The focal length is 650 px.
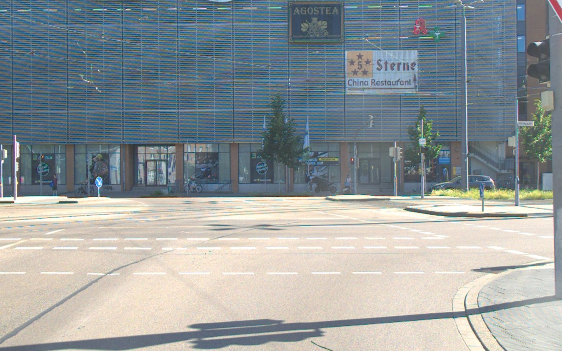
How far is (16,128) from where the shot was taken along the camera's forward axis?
6242 cm

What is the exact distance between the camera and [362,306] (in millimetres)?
7736

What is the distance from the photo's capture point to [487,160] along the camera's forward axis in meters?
63.6

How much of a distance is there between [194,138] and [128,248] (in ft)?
165

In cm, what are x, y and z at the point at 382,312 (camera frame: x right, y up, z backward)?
(116, -149, -743)

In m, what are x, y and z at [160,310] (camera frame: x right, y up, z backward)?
(-1.36, -1.46, -7.31)

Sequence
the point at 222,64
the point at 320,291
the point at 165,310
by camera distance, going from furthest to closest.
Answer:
the point at 222,64
the point at 320,291
the point at 165,310

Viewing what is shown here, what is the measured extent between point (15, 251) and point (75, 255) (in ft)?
4.59

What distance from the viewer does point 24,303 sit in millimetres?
7529

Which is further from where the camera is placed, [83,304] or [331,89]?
[331,89]

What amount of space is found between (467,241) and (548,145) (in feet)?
146

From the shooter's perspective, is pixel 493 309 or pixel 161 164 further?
pixel 161 164

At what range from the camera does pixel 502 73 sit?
6270 cm

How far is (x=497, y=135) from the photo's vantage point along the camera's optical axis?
2492 inches

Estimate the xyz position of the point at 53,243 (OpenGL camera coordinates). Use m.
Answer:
(-4.79, -1.36, -13.57)

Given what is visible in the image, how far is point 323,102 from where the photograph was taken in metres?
62.5

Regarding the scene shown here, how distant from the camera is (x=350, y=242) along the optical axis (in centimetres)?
1427

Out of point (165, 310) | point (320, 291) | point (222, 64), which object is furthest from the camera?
point (222, 64)

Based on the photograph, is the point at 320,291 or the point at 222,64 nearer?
the point at 320,291

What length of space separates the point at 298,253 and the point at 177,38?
174 feet

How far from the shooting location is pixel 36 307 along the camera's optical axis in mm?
7229

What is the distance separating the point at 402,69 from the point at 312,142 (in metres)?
10.9

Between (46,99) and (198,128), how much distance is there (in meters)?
15.1
